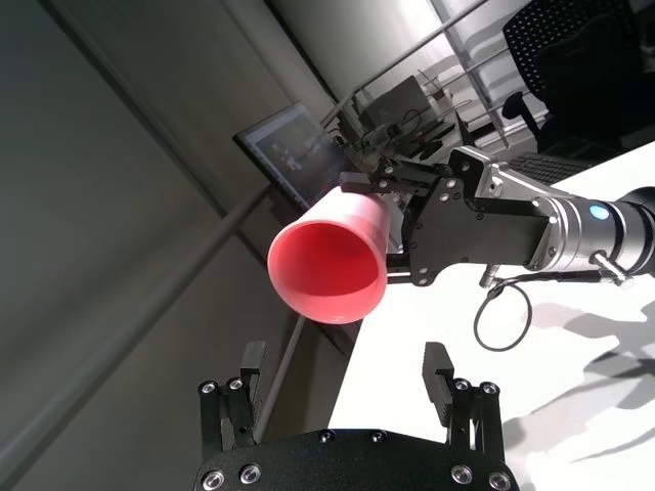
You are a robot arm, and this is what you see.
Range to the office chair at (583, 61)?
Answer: 5 feet
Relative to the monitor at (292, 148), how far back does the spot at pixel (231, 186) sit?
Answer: 1 foot
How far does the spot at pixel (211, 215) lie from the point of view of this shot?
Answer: 5 feet
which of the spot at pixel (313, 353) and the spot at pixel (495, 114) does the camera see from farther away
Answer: the spot at pixel (495, 114)
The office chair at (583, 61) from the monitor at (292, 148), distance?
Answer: 4 feet
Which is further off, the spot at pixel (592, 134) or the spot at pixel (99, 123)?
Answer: the spot at pixel (592, 134)
